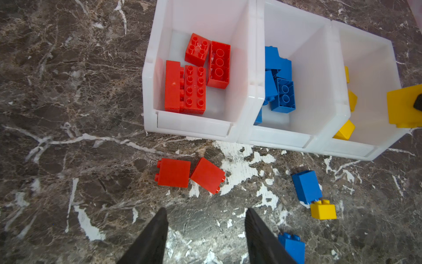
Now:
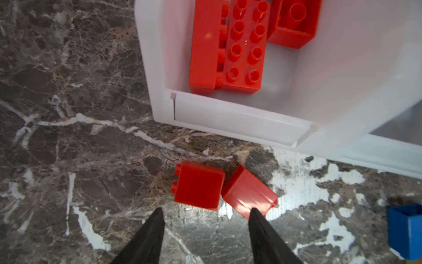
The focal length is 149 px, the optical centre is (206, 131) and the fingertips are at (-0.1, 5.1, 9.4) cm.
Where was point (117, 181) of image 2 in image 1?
[113, 180]
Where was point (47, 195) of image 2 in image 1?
[51, 199]
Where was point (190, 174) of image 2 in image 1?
[168, 166]
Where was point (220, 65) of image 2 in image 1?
[181, 97]
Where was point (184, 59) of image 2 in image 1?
[161, 95]
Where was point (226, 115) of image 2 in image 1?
[186, 122]
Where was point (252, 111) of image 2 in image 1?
[200, 118]
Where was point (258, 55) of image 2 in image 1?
[202, 92]
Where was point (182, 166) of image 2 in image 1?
[162, 161]
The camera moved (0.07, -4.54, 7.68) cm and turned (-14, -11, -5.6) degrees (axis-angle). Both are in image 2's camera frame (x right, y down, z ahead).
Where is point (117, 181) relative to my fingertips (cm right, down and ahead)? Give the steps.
In image 1: (113, 180)
Lens distortion: small
Corrected for the turn = (113, 180) rotated by (14, 11, 5.6) degrees = (150, 133)
Parallax in y = 133 − 181 = -48 px
Pixels from centre = 133 − 131 = 2 px
Depth = (focal length × move down − pixels from centre × move ahead) ÷ parallax = (149 × (-4.54) − 2 × 7.68) ÷ (-48) = (-676.46 − 15.36) ÷ (-48) = -691.82 ÷ (-48) = 14.4 cm
Right of the camera ≈ -8.6 cm
Down from the camera ≈ 4.5 cm
From the fingertips = (right, down, depth) − fingertips = (-8.6, 4.5, 14.4) − (-0.1, 5.1, 9.4) = (-8.5, -0.6, 5.0) cm
Would the fingertips close on that exact spot? no
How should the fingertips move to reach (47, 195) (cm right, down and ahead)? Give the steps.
In image 1: (51, 199)
Lens distortion: small
Corrected for the turn = (51, 199) rotated by (14, 11, 5.6) degrees = (105, 141)
Parallax in x = 105 − 47 = 58 px
Pixels from centre = 105 − 206 = -101 px
Depth = (focal length × move right − pixels from centre × move ahead) ÷ parallax = (149 × 0.07 − (-101) × 7.68) ÷ 58 = (10.43 − (-775.68)) ÷ 58 = 786.11 ÷ 58 = 13.6 cm
Right of the camera ≈ -14.5 cm
Down from the camera ≈ 5.5 cm
From the fingertips = (right, down, depth) − fingertips = (-14.5, 5.5, 13.6) − (-0.1, 5.1, 9.4) = (-14.4, 0.4, 4.2) cm
Would the fingertips close on that exact spot? no
